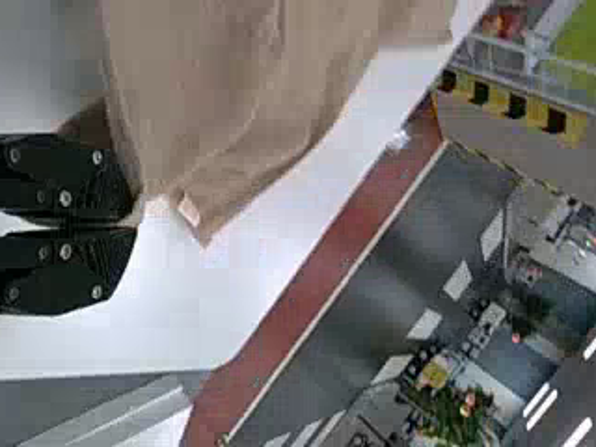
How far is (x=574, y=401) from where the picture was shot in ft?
27.736

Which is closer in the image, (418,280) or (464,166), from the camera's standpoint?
(464,166)

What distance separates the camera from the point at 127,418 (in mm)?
1767

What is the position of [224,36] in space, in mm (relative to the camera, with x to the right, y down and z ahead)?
(-53, -135, 288)

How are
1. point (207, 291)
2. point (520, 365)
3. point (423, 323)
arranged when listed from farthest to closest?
point (520, 365) > point (423, 323) > point (207, 291)

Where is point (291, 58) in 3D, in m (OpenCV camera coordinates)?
(-0.006, -0.143, 0.349)

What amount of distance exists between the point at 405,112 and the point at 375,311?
394.0 cm

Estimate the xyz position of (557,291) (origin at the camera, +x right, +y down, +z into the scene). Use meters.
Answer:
(7.451, 1.954, 12.051)

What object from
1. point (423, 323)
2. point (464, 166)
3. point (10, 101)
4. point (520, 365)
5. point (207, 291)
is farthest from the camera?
point (520, 365)

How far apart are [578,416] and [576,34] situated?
856.8 centimetres

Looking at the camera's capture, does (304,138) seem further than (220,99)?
Yes

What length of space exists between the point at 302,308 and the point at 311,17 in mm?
2698

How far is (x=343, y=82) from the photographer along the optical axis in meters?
0.407

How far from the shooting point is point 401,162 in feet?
9.046

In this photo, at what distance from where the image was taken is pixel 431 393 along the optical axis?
8.135 metres

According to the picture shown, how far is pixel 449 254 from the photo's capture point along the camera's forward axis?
5.356 meters

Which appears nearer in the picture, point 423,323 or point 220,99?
point 220,99

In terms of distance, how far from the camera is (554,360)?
480.28 inches

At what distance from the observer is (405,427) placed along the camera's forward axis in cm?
870.3

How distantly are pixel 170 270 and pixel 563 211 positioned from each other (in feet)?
27.456

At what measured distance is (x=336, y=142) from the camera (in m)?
0.497

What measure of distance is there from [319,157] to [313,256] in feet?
6.946

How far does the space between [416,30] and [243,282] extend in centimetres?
36.3
